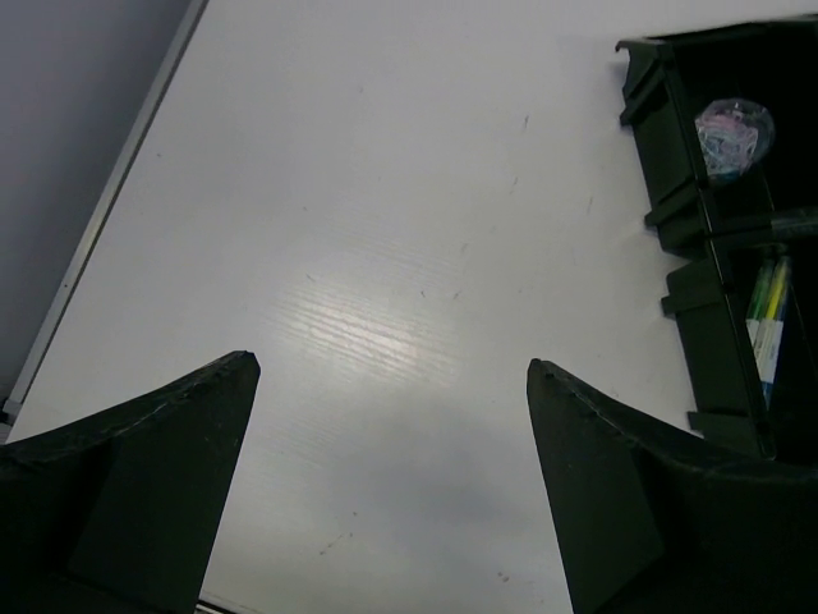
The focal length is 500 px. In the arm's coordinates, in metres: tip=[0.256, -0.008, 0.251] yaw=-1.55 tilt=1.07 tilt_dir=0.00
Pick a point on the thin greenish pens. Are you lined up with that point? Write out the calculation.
Thin greenish pens: at (768, 301)
Spot straight below the gripper: (391, 393)
Offset right in the image ≈ 0.293 m
Offset up in the image ≈ 0.072 m
Image right, in the arm's axes = (cos(yaw), sin(yaw)) = (cos(-1.55), sin(-1.55)) = (0.021, -1.000)
Image up, in the arm's axes = (-sin(yaw), cos(yaw)) = (1.000, 0.021)
Move = offset right × image right + offset up × image up = 0.293 × (0.021, -1.000) + 0.072 × (1.000, 0.021) = (0.078, -0.291) m
Goal = tip + move = (0.256, -0.008) + (0.078, -0.291) = (0.334, -0.299) m
Distance to move = √(0.078² + (-0.291)²) = 0.301 m
Lined up (within 0.02 m)? 0.301 ≥ 0.02, so no
